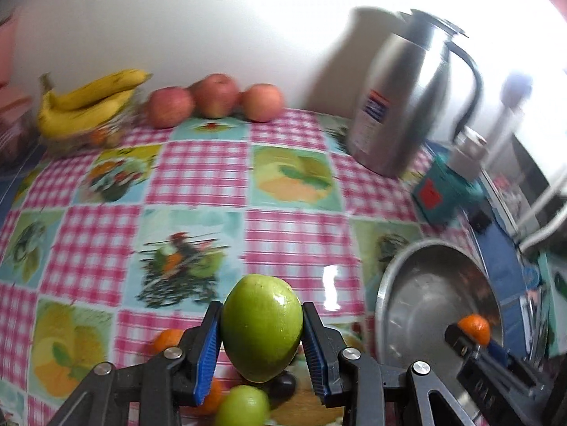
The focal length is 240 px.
(1) Not the length, the width: how wide is the green fruit at (261, 327)?
Solution: 0.034 m
(2) ok so the teal box at (443, 194) and the dark fruit at (282, 386), which one is further away from the camera in this shot
Solution: The teal box
(3) checking depth order, the bowl at (404, 305) or the checked tablecloth at (200, 172) nearer the camera?
Solution: The bowl
